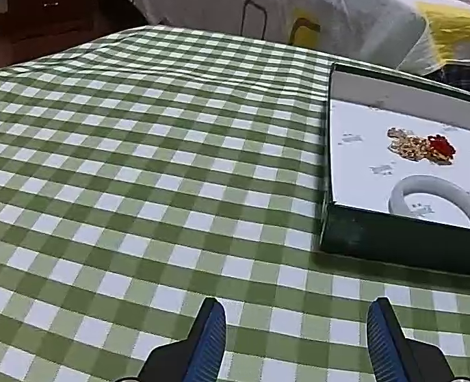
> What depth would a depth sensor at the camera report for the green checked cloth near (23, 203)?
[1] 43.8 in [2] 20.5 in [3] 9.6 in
3
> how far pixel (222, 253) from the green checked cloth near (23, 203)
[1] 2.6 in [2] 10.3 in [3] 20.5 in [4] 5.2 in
4
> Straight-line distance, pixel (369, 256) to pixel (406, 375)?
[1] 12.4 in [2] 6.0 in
2
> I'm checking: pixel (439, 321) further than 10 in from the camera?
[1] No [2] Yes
1
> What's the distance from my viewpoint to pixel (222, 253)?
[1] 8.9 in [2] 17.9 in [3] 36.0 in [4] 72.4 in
1
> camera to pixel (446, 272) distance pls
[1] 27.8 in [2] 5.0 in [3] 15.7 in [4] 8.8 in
4
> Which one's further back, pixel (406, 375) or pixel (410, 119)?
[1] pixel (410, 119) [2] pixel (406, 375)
1
